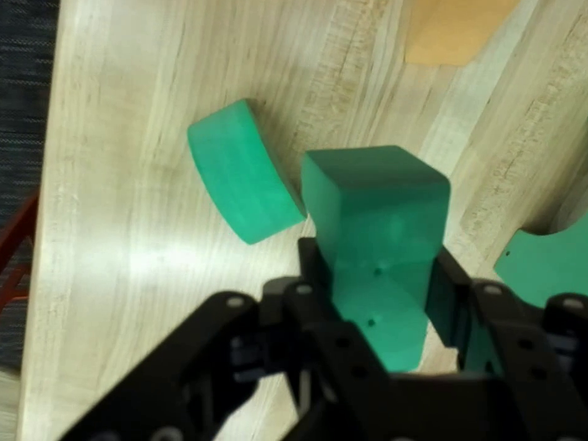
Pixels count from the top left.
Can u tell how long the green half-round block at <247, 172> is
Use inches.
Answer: 2.9 inches
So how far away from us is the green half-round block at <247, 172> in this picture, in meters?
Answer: 0.231 meters
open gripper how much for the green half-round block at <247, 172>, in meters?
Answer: 0.038 meters
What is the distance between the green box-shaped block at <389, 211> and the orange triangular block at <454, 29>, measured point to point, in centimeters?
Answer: 14.1 centimeters
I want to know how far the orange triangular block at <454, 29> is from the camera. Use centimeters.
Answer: 22.8 centimeters
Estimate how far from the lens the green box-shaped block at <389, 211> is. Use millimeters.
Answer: 136 millimeters
